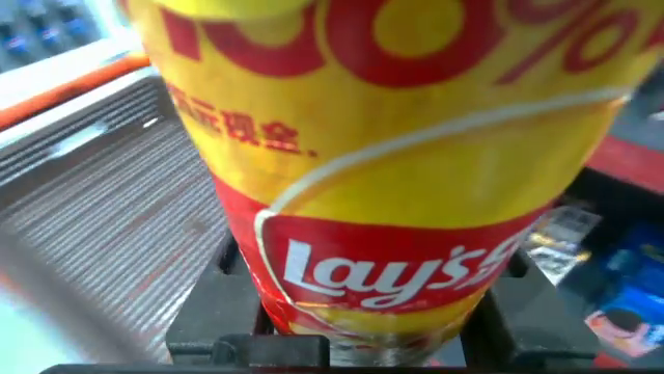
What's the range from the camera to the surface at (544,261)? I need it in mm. 634 millimetres
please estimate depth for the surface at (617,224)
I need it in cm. 72.6 centimetres
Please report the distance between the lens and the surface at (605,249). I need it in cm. 74.3 centimetres
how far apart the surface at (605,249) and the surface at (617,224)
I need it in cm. 5.9 centimetres
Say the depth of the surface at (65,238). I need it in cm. 45.1 centimetres
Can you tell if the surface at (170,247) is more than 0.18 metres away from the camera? yes
